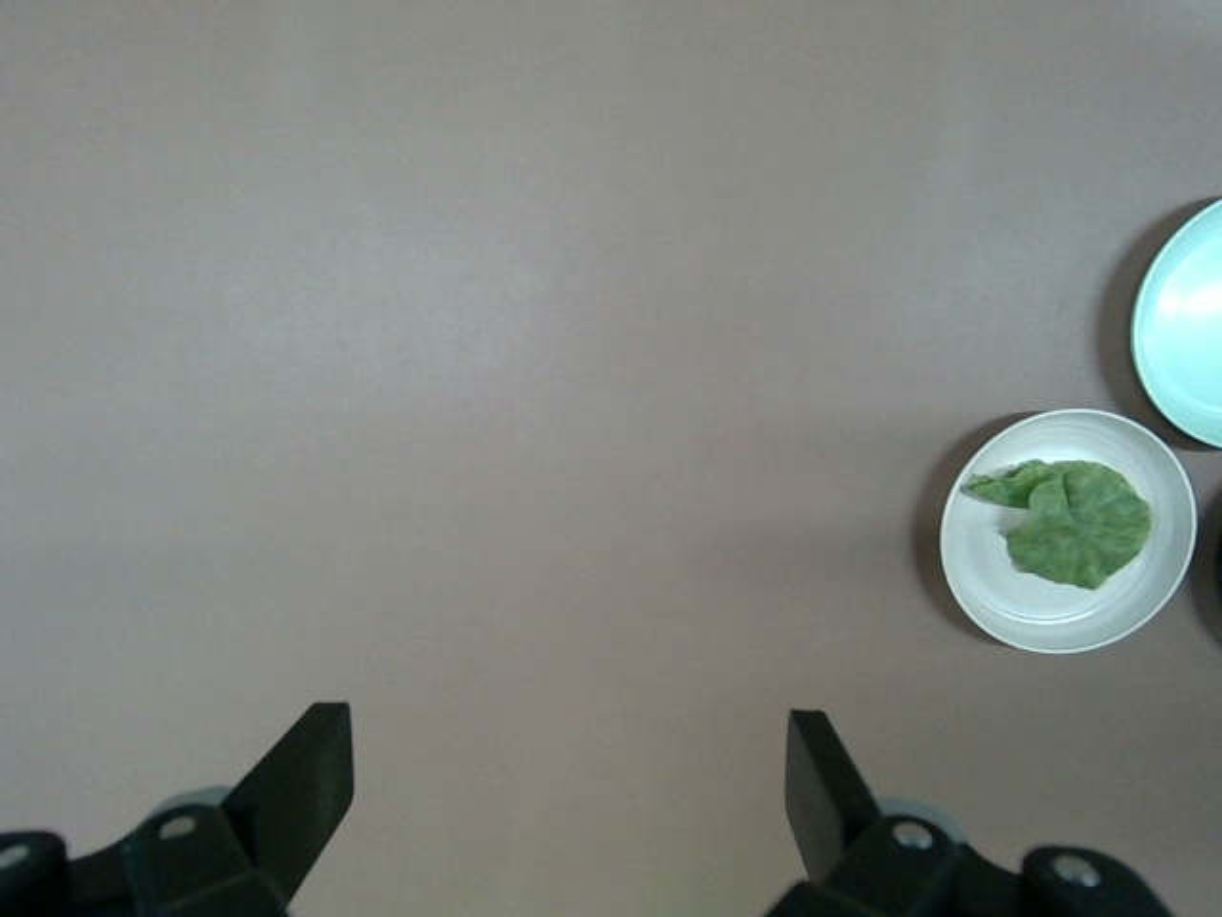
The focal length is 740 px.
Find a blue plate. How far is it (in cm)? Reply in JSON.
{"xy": [1177, 316], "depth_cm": 56.9}
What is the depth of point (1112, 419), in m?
0.571
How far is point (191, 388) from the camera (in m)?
0.614
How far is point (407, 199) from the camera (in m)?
0.586
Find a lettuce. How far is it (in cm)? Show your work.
Location: (1083, 530)
Edges: (1036, 460), (1107, 578)
Size in pixels = √((1107 − 1036)² + (578 − 460)²) = 138 px
True size ≈ 11.3 cm
Depth = focal length × true size / size in pixels = 740 × 11.3 / 138 = 60.6 cm
